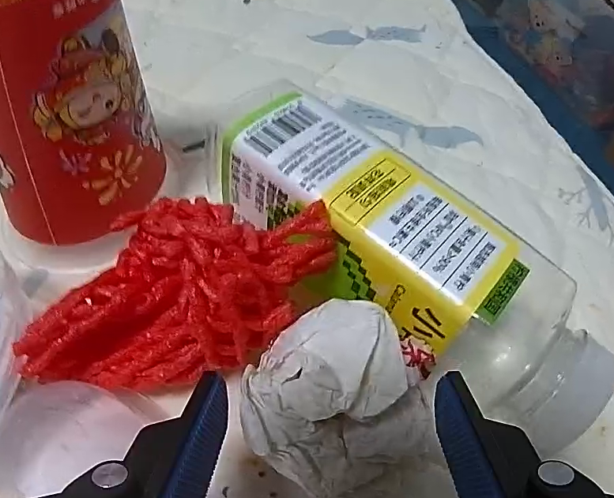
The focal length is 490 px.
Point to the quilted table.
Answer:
[296,8]

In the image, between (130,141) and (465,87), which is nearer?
(130,141)

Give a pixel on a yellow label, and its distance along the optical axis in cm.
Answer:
(408, 243), 13.8 cm

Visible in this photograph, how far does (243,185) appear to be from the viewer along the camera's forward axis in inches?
6.53

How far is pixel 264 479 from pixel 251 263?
0.069 m

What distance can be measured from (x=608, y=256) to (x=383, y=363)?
165mm

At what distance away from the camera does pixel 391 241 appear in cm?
13.8

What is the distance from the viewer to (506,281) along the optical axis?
0.133 meters

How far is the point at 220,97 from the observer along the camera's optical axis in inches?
10.34

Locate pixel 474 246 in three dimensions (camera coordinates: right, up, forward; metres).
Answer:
(0.050, 0.001, 0.139)

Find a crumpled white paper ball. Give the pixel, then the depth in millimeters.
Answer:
[337,395], 111 millimeters

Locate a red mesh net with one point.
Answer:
(178, 292)

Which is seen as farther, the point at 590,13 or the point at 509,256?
the point at 590,13

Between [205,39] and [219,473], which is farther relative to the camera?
[205,39]

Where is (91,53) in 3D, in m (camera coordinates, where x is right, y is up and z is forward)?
(-0.069, 0.063, 0.136)

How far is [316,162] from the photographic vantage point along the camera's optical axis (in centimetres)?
15.3

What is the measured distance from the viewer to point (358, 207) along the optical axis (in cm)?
14.4

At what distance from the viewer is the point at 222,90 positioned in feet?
0.878

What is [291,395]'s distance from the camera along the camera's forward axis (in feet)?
0.368

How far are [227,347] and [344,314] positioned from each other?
0.115 feet

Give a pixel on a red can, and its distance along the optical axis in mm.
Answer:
(61, 93), 136 mm

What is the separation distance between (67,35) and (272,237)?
0.090 m
